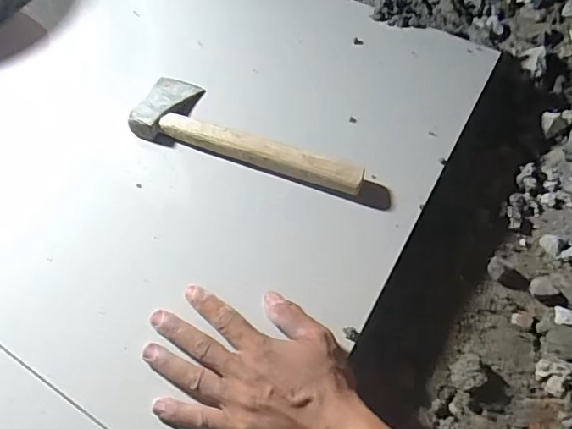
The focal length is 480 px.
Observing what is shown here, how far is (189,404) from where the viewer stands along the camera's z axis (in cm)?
40.0

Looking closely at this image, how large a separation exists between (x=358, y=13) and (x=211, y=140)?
11.11 inches

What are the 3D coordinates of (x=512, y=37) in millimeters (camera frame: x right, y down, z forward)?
(327, -259, 721)

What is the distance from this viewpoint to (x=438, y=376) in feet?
1.565

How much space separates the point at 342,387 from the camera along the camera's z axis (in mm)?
380

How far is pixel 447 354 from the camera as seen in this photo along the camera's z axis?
48.9cm

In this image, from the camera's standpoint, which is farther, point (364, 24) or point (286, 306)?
point (364, 24)

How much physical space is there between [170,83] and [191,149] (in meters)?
0.102

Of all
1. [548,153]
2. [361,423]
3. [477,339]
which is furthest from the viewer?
[548,153]

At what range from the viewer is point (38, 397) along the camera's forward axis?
1.310 ft

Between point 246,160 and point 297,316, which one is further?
point 246,160

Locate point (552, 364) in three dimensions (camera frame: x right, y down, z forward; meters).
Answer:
(0.249, 0.140, 0.489)

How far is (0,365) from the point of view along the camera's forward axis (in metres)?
0.409

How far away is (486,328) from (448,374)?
6.7 cm

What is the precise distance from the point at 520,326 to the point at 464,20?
0.436m

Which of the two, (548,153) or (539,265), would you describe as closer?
(539,265)

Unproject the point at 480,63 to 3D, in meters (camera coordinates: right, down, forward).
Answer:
(0.236, -0.187, 0.608)

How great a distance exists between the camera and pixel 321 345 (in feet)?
1.337

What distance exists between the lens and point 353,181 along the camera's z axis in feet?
1.635

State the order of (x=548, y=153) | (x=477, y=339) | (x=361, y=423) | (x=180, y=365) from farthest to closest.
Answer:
(x=548, y=153)
(x=477, y=339)
(x=180, y=365)
(x=361, y=423)

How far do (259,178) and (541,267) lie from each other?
31.4 cm

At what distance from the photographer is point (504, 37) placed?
72.4 cm

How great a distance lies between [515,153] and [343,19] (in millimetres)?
272
